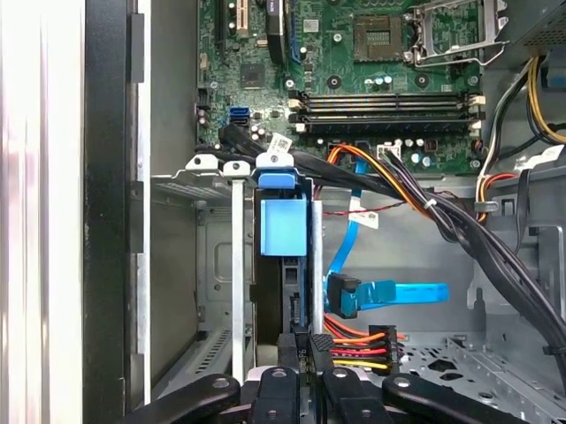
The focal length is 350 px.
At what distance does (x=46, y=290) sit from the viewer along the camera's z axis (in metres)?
0.331

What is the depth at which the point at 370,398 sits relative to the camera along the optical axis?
95 mm

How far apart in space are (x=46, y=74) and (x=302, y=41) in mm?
247

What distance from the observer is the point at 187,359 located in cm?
23.9

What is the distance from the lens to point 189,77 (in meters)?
0.285

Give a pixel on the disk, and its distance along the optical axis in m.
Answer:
(284, 230), 0.161 m

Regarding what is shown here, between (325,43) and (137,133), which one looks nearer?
(137,133)

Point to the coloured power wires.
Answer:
[361, 345]

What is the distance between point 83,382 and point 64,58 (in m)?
0.316

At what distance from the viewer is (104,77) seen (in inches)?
5.86

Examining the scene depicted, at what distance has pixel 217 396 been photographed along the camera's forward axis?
0.097 meters

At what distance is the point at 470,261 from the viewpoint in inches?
12.18

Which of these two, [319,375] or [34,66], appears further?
[34,66]

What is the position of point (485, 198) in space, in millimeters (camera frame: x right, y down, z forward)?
(161, -14, 274)

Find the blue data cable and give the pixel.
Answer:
(403, 291)

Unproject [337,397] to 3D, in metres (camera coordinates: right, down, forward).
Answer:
(0.016, 0.050, 0.096)

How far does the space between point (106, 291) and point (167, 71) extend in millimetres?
152

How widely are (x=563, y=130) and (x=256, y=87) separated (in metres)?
0.270

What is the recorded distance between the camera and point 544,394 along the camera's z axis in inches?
8.50

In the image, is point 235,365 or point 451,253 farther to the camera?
point 451,253
